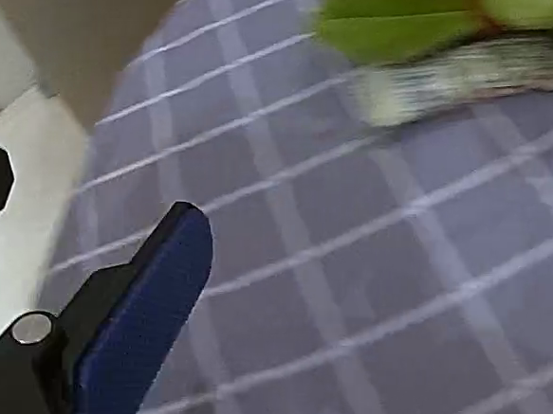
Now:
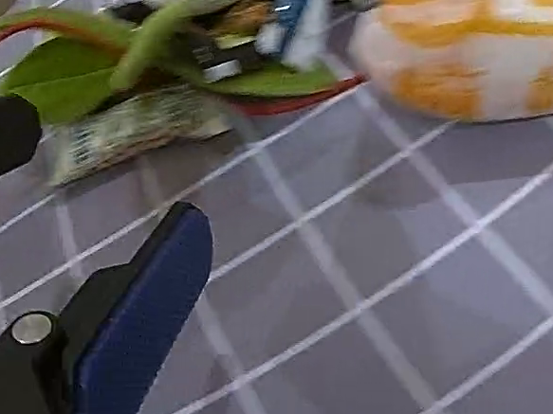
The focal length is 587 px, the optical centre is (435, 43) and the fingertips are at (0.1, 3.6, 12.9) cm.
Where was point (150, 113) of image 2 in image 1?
[509, 60]
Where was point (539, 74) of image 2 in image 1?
out of view
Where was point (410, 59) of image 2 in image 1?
out of view
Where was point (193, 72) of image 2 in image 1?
out of view
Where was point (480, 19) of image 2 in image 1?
out of view
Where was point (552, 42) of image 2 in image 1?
out of view
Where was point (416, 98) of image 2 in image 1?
out of view
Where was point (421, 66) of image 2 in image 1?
out of view
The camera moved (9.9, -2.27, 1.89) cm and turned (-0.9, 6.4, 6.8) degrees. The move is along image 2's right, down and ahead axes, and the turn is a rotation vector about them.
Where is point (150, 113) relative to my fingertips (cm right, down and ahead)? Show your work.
In image 1: (509, 60)
Lens distortion: too large to triangulate
Depth by eye: about 18.1 cm
Right of the camera: about -9.7 cm
Down from the camera: about 2.4 cm
Offset = (right, down, depth) - fingertips = (-9.7, 2.4, 18.1) - (0.1, 3.6, 12.9) = (-9.8, -1.2, 5.2) cm
Is that point where the fingertips would close? no
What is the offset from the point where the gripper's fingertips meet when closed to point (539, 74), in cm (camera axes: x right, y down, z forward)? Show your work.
In image 1: out of view, so can't triangulate
Depth by eye: about 14.5 cm
Right of the camera = (x - centre x) * depth / focal length = (539 - 435) * 14.5 / 587 = 2.6 cm
Down from the camera = (y - centre y) * depth / focal length = (74 - 43) * 14.5 / 587 = 0.8 cm
Offset = (right, down, depth) - fingertips = (2.6, 0.8, 14.5) - (0.1, 3.6, 12.9) = (2.5, -2.8, 1.6) cm
Is that point where the fingertips would close? no
